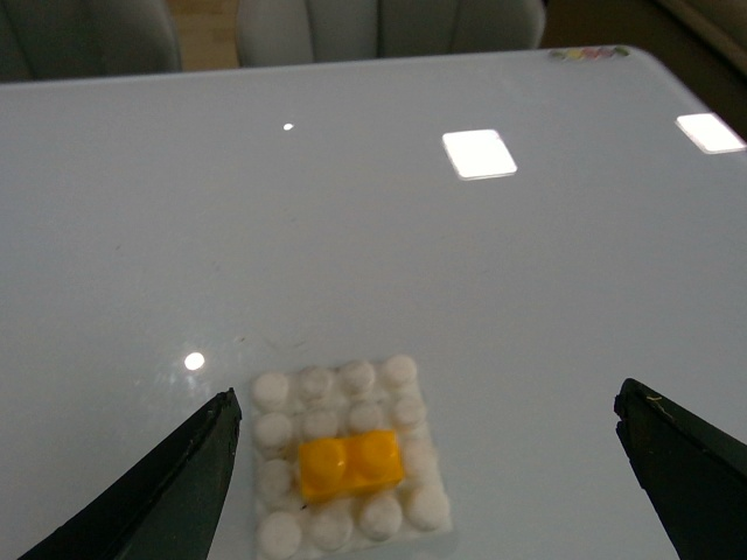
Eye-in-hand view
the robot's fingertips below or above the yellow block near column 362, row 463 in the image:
above
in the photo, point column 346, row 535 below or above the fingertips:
below
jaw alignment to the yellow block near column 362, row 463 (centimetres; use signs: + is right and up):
[-1.5, -15.9]
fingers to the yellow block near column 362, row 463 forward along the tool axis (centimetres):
10.8
